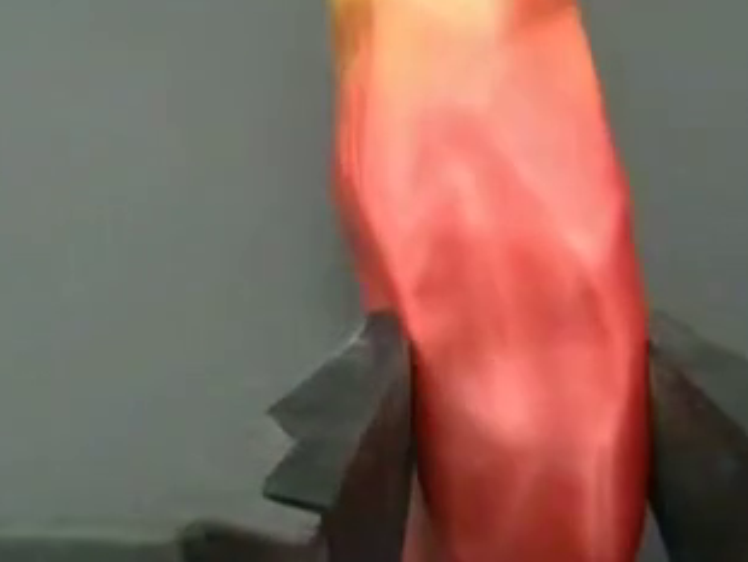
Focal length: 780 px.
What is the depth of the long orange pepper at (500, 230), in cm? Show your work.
Physical span ≈ 3.5 cm
Opposite edges: (355, 255), (628, 209)
Apparent span = √((628 - 355)² + (255 - 209)²) = 277 px
Depth = focal length × physical span / apparent span = 780 × 3.5 / 277 = 9.9 cm
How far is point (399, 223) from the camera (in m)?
0.096
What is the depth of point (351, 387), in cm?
8.2
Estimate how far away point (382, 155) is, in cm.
9.8
